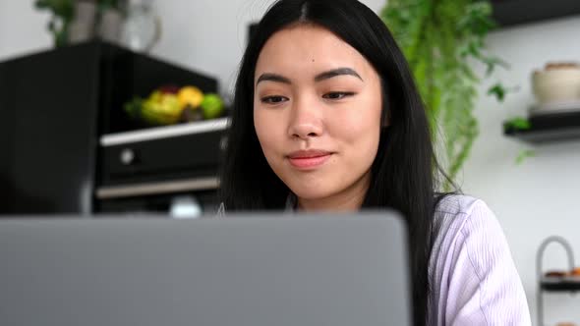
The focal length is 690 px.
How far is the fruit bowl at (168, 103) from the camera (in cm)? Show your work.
Edge pixels: (125, 111), (221, 98)
Real span ~ 37.2 cm
Apparent span = sqrt((221 - 125)**2 + (111 - 98)**2) = 97 px
Depth = focal length * real span / apparent span = 690 * 37.2 / 97 = 264.6 cm
